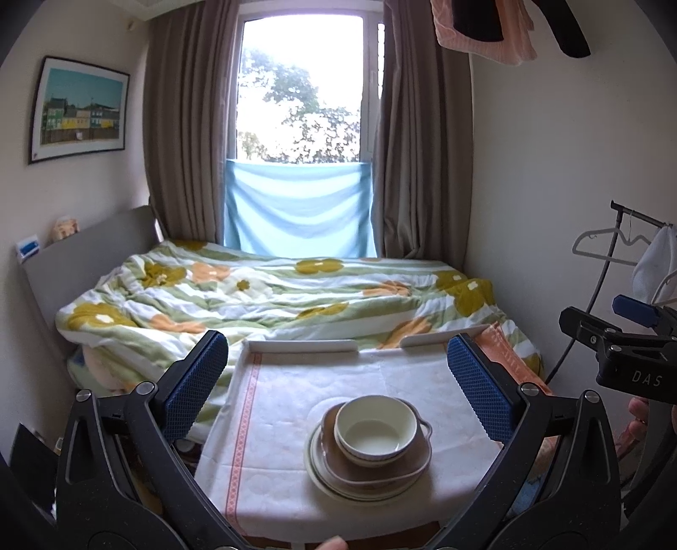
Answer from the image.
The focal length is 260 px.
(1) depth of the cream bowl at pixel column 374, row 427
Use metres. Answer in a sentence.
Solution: The estimated depth of the cream bowl at pixel column 374, row 427 from the camera is 0.336 metres.
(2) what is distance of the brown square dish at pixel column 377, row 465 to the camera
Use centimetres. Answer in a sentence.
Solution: The brown square dish at pixel column 377, row 465 is at a depth of 25.4 centimetres.
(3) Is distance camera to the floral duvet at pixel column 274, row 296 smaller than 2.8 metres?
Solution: Yes.
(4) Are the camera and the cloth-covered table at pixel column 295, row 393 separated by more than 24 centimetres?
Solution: Yes.
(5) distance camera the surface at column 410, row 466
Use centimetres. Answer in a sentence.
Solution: The z-distance from the camera to the surface at column 410, row 466 is 25.0 centimetres.
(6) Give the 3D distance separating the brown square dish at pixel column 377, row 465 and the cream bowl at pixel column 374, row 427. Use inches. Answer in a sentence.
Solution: The estimated distance from the cream bowl at pixel column 374, row 427 to the brown square dish at pixel column 377, row 465 is 3.3 inches.
